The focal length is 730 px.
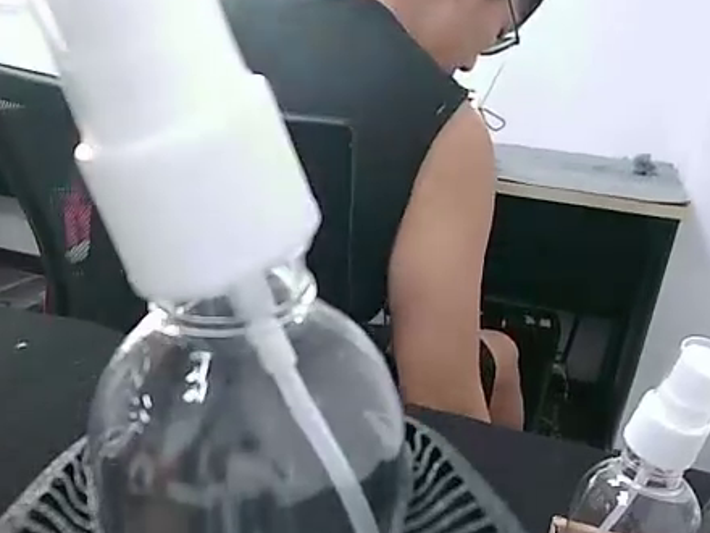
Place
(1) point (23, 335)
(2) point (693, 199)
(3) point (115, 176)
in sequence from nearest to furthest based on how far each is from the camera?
(3) point (115, 176), (1) point (23, 335), (2) point (693, 199)

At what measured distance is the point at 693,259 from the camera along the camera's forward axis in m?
1.60

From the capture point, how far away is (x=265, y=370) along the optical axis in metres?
0.09

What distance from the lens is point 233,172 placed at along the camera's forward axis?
0.266ft

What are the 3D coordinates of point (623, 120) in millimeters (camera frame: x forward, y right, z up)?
(1686, 586, 319)

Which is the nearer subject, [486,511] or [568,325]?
[486,511]

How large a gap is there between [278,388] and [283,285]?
0.01m

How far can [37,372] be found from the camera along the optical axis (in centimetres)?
44.0

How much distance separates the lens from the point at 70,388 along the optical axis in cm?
42.6

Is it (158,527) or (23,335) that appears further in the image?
(23,335)

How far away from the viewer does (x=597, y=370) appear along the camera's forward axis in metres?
1.83

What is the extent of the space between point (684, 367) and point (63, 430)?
12.00 inches

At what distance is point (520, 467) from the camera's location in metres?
0.41

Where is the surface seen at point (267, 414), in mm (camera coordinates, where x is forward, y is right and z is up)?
(90, -11, -18)

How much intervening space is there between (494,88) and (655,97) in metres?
0.39

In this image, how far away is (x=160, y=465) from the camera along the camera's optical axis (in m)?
0.09

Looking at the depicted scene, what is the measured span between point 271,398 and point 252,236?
0.02 meters

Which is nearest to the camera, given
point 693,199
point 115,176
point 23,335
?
point 115,176

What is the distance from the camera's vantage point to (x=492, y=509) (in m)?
0.10

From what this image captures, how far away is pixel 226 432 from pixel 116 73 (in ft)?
0.14

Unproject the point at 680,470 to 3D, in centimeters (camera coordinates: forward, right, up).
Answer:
(26.6, 11.4, -7.2)

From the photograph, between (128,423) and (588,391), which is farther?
(588,391)

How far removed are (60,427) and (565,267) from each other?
151.8 cm
